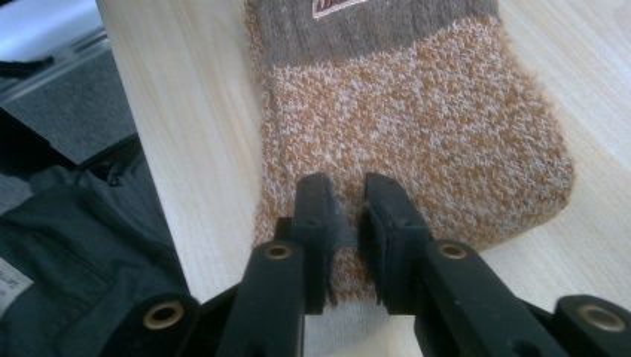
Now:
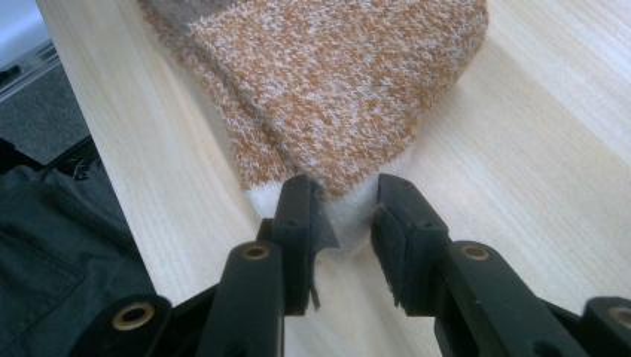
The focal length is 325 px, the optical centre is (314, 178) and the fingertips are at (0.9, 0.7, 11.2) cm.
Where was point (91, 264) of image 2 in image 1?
[122, 271]
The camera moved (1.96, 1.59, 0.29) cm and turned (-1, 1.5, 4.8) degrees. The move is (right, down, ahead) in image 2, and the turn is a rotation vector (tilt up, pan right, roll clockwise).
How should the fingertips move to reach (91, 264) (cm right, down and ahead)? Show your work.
Match in image 1: (122, 271)
Lens distortion: small
Without the rotation = (122, 271) rotated by (1, -1.5, -4.8) degrees = (120, 283)
Parallax in x = 120 − 91 = 29 px
Pixels from centre = 120 − 314 = -194 px
Depth = (focal length × move right − pixels from centre × move ahead) / parallax = (325 × 1.96 − (-194) × 0.29) / 29 = (637 − (-56.26)) / 29 = 693.26 / 29 = 23.9 cm
Right of the camera ≈ -16.6 cm
Down from the camera ≈ 6.4 cm
Offset = (right, down, depth) − fingertips = (-16.6, 6.4, 23.9) − (0.9, 0.7, 11.2) = (-17.5, 5.7, 12.7) cm
Would closing now pinch that exact spot? no
